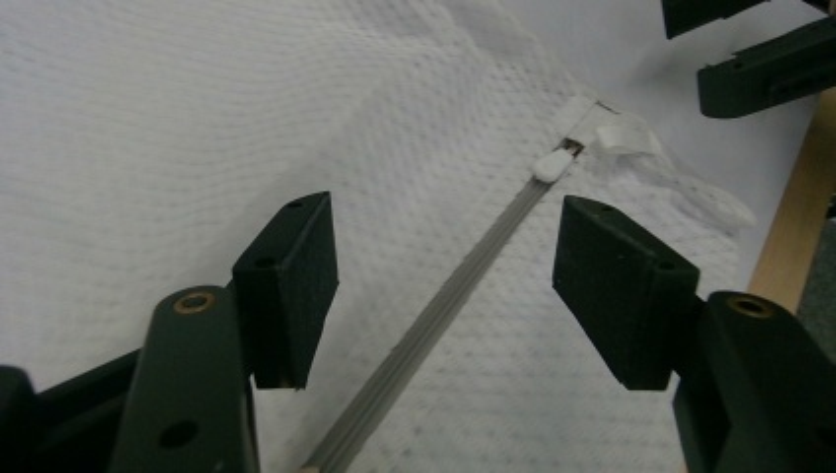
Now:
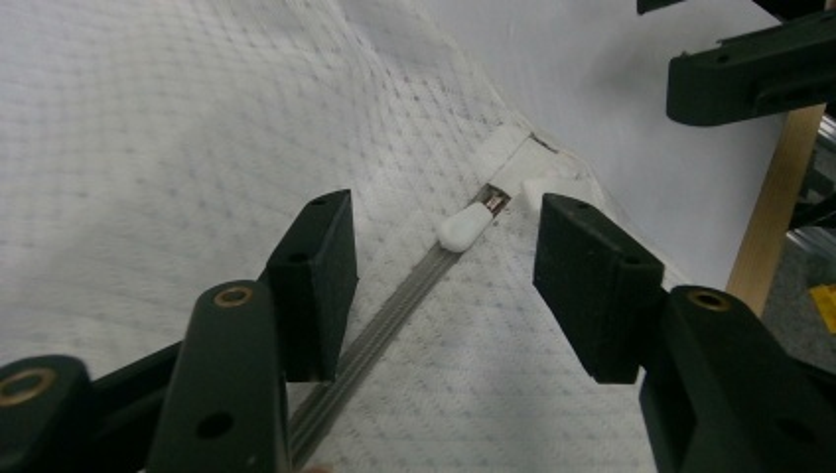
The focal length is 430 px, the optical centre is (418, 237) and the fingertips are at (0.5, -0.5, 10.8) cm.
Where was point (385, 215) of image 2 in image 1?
[492, 161]
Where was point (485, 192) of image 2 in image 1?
[565, 143]
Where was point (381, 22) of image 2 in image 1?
[480, 25]
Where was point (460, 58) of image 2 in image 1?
[540, 48]
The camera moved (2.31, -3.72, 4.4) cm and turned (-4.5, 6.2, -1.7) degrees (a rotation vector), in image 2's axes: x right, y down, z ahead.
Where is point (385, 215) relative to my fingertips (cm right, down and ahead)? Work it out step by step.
Match in image 1: (492, 161)
Lens distortion: small
Without the rotation = (492, 161) rotated by (4.5, -6.2, 1.7) degrees = (448, 128)
Parallax in y = 128 − 215 = -87 px
Pixels from centre = 128 − 237 = -109 px
Depth = (focal length × move down − pixels from centre × move ahead) / parallax = (430 × (-3.72) − (-109) × 4.4) / (-87) = (-1599.6 − (-479.6)) / (-87) = -1120 / (-87) = 12.9 cm
Right of the camera = (x − centre x) × depth / focal length = (385 − 418) × 12.9 / 430 = -1.0 cm
Down from the camera = (y − centre y) × depth / focal length = (215 − 237) × 12.9 / 430 = -0.7 cm
From the fingertips = (right, down, depth) − fingertips = (-1.0, -0.7, 12.9) − (0.5, -0.5, 10.8) = (-1.5, -0.2, 2.1) cm
Would the fingertips close on that exact spot? no
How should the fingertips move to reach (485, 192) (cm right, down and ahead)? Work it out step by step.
Match in image 1: (565, 143)
Lens distortion: small
Without the rotation = (565, 143) rotated by (4.5, -6.2, 1.7) degrees = (520, 114)
Parallax in y = 114 − 192 = -78 px
Pixels from centre = 114 − 237 = -123 px
Depth = (focal length × move down − pixels from centre × move ahead) / parallax = (430 × (-3.72) − (-123) × 4.4) / (-78) = (-1599.6 − (-541.2)) / (-78) = -1058.4 / (-78) = 13.6 cm
Right of the camera = (x − centre x) × depth / focal length = (485 − 418) × 13.6 / 430 = 2.1 cm
Down from the camera = (y − centre y) × depth / focal length = (192 − 237) × 13.6 / 430 = -1.4 cm
From the fingertips = (right, down, depth) − fingertips = (2.1, -1.4, 13.6) − (0.5, -0.5, 10.8) = (1.6, -0.9, 2.8) cm
Would the fingertips close on that exact spot? no
